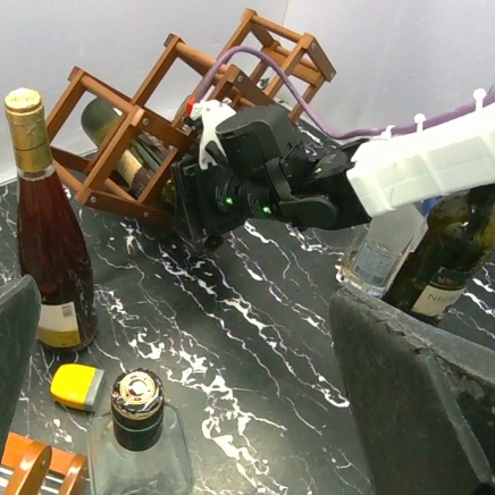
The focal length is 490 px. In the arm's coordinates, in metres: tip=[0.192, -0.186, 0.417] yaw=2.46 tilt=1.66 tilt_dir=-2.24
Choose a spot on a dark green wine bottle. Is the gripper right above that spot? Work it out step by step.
Dark green wine bottle: pixel (467, 221)
Where the gripper would land: below the picture
Offset right in the picture ≈ 0.299 m
Offset up in the picture ≈ 0.258 m
Picture right, in the arm's axes = (cos(yaw), sin(yaw)) = (cos(2.46), sin(2.46)) = (-0.777, 0.630)
Picture up, in the arm's axes = (-sin(yaw), cos(yaw)) = (-0.630, -0.777)
Move = offset right · picture right + offset up · picture up = 0.299 · (-0.777, 0.630) + 0.258 · (-0.630, -0.777) = (-0.395, -0.012) m
New position = tip + move = (0.192, -0.186) + (-0.395, -0.012) = (-0.203, -0.198) m
Length of the move = √((-0.395)² + (-0.012)²) = 0.395 m
Lined up (within 0.02 m)? 0.395 ≥ 0.02, so no
